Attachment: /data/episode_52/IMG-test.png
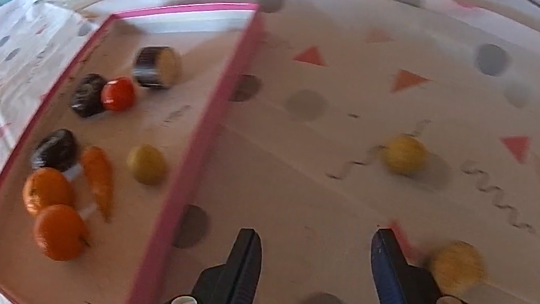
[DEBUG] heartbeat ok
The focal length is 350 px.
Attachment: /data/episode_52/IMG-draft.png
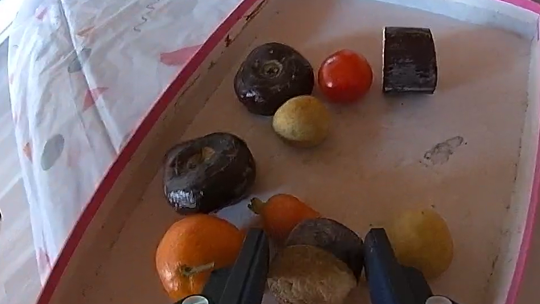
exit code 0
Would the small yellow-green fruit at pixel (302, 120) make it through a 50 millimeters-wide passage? Yes
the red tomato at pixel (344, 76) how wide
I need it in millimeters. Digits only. 29
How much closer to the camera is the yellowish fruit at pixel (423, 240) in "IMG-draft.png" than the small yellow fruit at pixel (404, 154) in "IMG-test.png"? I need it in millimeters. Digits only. 92
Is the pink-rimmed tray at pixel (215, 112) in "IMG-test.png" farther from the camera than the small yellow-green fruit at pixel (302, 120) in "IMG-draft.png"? Yes
